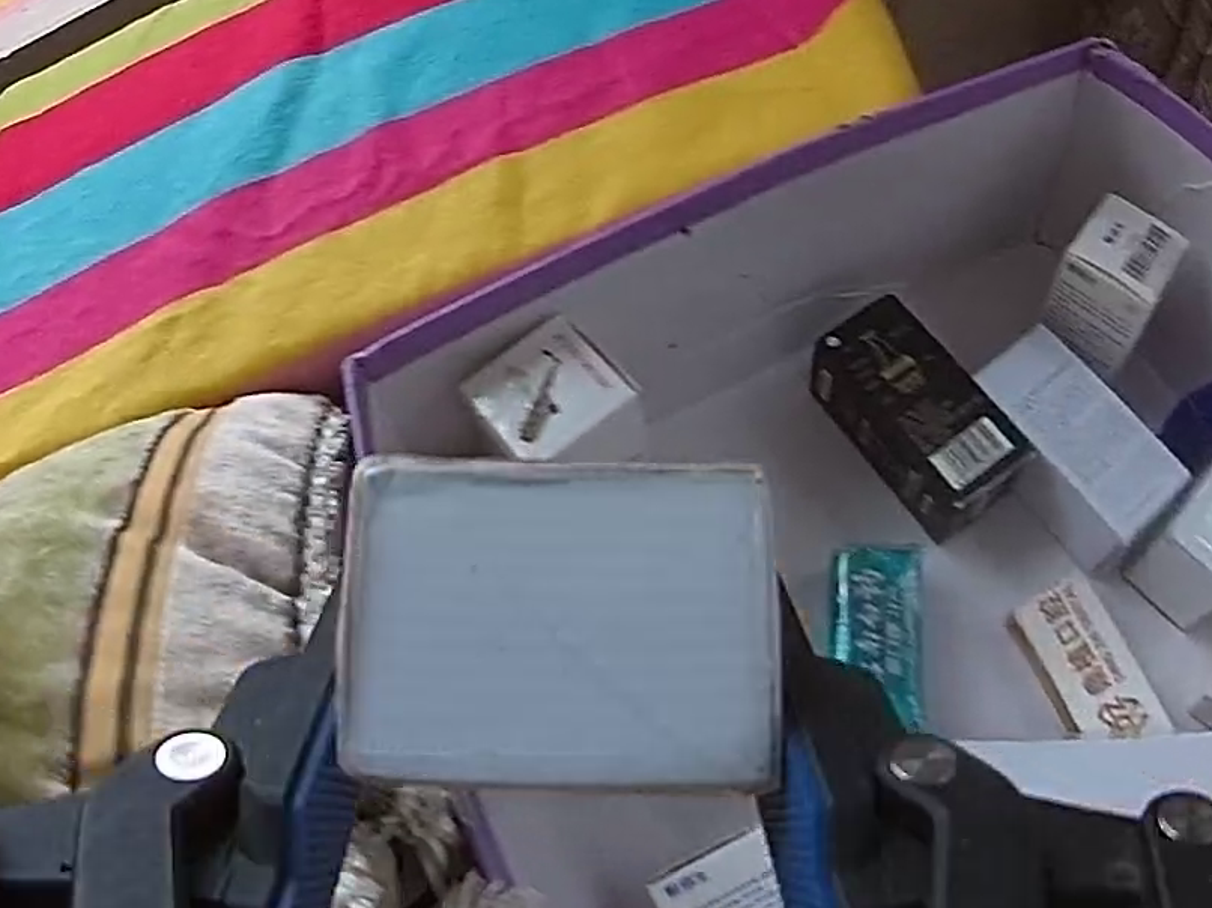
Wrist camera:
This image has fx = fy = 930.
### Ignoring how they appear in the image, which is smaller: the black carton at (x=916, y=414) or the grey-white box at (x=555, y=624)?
grey-white box

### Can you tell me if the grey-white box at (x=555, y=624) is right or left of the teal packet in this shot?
left

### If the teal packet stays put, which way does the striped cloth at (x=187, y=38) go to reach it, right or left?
right

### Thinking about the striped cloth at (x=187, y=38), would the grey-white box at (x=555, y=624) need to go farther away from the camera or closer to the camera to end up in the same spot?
farther

